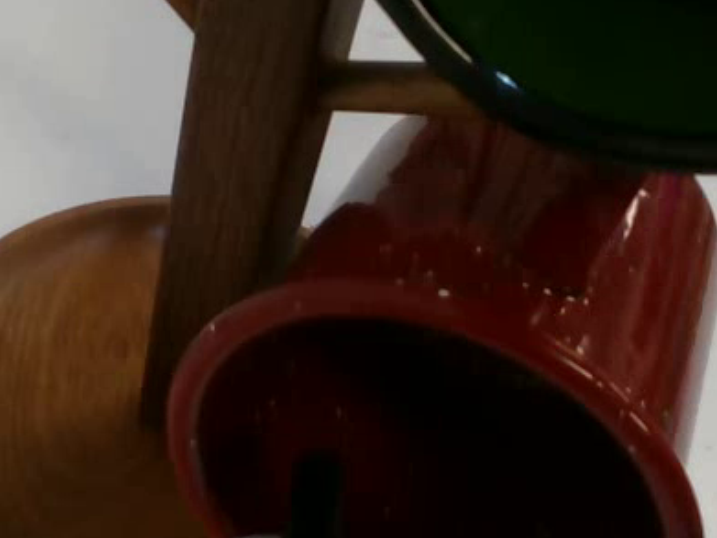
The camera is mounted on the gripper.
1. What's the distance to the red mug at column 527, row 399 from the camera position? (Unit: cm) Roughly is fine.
25 cm
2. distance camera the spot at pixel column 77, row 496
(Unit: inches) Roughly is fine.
11 in
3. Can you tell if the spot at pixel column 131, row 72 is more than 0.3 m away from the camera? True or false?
true
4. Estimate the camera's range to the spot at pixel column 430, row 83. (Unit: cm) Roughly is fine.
20 cm
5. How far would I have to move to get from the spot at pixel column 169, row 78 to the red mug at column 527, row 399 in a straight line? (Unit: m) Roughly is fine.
0.22 m
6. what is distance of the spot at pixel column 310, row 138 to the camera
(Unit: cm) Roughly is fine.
22 cm
